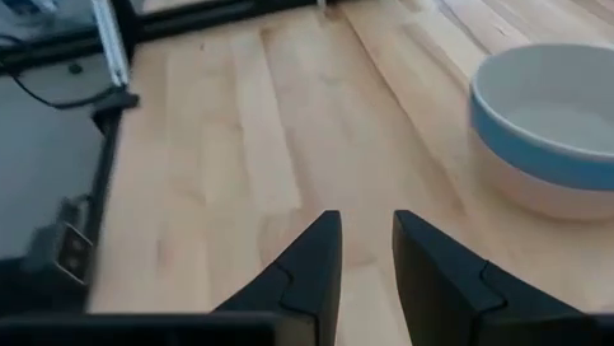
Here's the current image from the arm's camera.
The real-world distance between the point at (500,169) and the point at (567,57) is approximately 142 millimeters.
From the lens, the point at (457,345) is about 69 millimeters away.
The point at (121,9) appears at a camera distance of 620 millimeters.
Looking through the camera, the point at (567,57) is about 359 millimeters away.
Between the point at (445,106) and the point at (470,213), the one more in the foreground is the point at (470,213).
Taking depth into account, the point at (470,213) and the point at (457,345) are 307 millimeters apart.
Measured from the camera, the point at (540,216) is 338 millimeters away.
